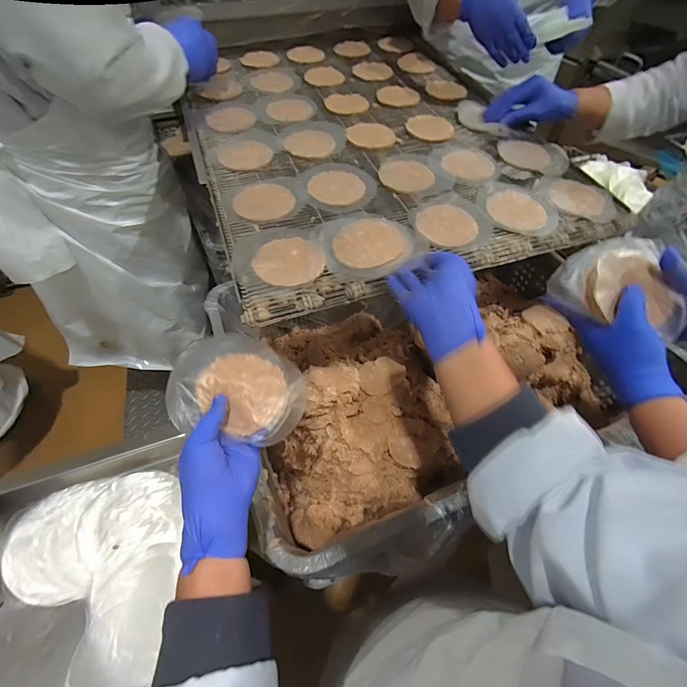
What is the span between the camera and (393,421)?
57.4cm

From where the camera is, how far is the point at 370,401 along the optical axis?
0.590 m

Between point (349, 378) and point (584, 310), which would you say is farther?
point (349, 378)

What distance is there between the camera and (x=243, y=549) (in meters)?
0.308

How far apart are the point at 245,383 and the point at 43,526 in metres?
0.320

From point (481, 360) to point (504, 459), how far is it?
3.27 inches

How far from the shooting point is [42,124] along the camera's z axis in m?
0.532

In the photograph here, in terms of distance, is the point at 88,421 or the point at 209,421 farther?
the point at 88,421

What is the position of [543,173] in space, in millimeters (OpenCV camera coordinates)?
(329, -280, 572)

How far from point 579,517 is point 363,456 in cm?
34.5

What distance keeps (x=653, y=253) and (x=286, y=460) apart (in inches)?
22.28

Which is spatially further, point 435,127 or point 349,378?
point 435,127

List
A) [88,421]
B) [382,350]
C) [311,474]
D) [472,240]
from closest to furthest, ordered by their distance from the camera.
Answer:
[472,240] < [311,474] < [382,350] < [88,421]

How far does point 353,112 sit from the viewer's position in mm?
686

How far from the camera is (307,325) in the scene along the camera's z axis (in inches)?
32.51

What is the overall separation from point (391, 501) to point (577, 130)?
0.841 meters

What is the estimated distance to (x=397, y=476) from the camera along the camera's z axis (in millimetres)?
557

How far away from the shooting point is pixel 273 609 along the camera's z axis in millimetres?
762

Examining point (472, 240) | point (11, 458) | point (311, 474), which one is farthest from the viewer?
point (11, 458)

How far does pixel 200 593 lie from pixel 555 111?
2.809 ft

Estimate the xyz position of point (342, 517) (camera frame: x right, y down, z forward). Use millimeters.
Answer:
(-1, 261, 522)

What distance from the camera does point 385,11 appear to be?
2.737 ft

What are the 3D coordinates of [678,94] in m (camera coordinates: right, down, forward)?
(0.632, -0.470, 0.655)
